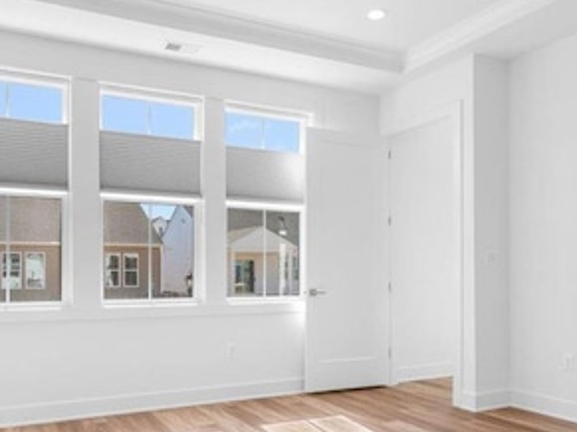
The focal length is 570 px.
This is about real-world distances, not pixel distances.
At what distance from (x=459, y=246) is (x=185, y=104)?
2.75 meters

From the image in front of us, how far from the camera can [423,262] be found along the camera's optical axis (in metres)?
6.20

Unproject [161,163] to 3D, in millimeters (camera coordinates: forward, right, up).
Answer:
(4997, -1108, 438)

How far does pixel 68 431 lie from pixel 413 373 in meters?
3.51

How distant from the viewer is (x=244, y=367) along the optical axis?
5116 millimetres

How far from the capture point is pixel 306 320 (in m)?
5.35

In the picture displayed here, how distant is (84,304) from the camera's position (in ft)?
14.8

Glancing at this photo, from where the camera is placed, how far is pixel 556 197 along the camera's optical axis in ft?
15.1

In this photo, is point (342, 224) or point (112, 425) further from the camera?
point (342, 224)

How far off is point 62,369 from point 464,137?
384 cm

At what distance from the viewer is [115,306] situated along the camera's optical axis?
185 inches

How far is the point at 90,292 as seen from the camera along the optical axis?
454 cm

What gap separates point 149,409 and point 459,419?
2.54 meters

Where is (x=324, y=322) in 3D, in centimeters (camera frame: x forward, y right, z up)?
(542, 35, -105)

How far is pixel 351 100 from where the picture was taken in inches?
235

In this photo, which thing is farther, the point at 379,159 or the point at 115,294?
the point at 379,159

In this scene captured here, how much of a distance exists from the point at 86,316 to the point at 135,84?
1.98 meters

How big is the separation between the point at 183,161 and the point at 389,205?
2148mm

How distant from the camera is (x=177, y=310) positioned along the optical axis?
4847 millimetres

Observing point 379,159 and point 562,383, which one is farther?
point 379,159

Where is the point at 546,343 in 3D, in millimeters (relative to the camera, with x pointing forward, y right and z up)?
(4564, 2108, -1060)
